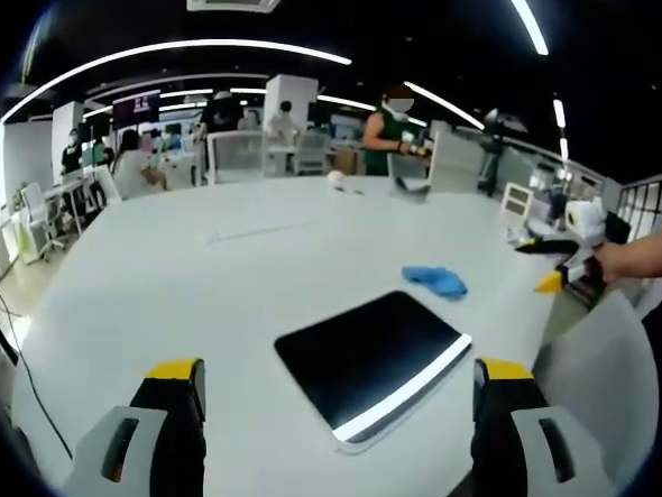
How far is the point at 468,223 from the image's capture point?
2.668 ft

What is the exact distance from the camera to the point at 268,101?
4.50 m

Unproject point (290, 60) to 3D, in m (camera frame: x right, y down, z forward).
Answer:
(-0.888, -4.099, 3.925)

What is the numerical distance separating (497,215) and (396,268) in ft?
3.26

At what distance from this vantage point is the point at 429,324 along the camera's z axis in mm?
311

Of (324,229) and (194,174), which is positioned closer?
(324,229)

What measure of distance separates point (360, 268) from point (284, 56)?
544.0 centimetres

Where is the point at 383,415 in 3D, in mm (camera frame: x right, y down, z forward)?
(51, 163, 187)

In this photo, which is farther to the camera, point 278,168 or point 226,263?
point 278,168

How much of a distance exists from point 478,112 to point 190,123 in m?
6.68

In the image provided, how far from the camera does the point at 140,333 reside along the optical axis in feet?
0.76

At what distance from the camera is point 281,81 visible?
411.9 centimetres

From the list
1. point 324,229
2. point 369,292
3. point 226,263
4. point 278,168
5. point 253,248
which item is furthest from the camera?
point 278,168

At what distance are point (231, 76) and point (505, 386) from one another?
5.90 metres

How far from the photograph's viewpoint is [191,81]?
11.752 feet

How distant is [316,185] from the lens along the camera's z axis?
1052 mm

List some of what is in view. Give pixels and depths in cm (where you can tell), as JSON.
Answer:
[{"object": "white table", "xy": [185, 285], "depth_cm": 33.8}, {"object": "crumpled blue cleaning cloth", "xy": [434, 279], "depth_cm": 40.3}, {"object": "mirror", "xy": [370, 358]}]

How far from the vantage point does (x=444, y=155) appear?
47.09 inches
